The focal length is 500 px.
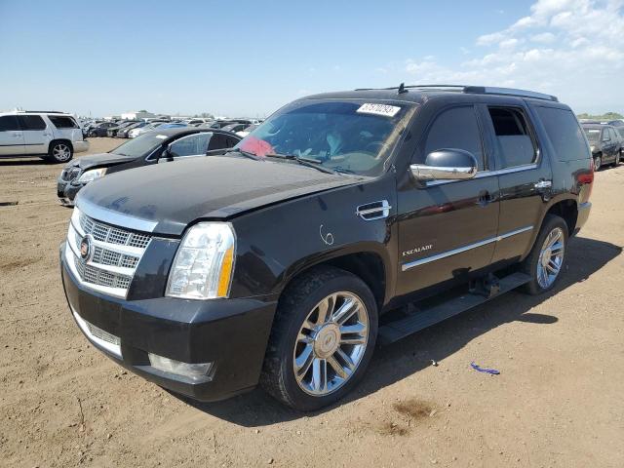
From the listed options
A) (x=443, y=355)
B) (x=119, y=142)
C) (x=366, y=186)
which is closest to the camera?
(x=366, y=186)

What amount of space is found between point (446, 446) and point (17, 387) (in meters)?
2.67

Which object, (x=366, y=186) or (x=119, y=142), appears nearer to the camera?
(x=366, y=186)

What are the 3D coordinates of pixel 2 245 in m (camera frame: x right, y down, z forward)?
(-4.07, 0.15, 6.55)

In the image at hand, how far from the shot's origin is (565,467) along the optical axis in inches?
103

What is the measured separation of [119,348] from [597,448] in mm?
2694

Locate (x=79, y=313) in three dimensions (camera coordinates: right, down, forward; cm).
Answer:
(-136, 46, 291)

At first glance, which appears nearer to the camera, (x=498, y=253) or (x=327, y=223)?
(x=327, y=223)

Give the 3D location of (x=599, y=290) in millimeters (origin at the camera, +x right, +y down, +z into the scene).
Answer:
(3122, 610, 5414)

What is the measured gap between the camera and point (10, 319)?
419 centimetres

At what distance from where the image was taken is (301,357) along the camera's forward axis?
291 centimetres

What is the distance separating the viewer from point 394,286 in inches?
134

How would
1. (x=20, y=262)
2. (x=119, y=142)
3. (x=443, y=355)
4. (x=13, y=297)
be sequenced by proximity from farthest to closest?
(x=119, y=142) > (x=20, y=262) > (x=13, y=297) > (x=443, y=355)

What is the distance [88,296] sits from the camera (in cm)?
275

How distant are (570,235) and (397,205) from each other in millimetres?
3335

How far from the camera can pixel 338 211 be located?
292cm

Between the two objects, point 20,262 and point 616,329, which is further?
point 20,262

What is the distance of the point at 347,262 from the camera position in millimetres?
3209

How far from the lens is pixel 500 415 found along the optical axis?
306cm

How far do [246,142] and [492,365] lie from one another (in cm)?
267

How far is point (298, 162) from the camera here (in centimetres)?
362

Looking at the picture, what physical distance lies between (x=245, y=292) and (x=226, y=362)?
37cm

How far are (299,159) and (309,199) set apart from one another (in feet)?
2.99
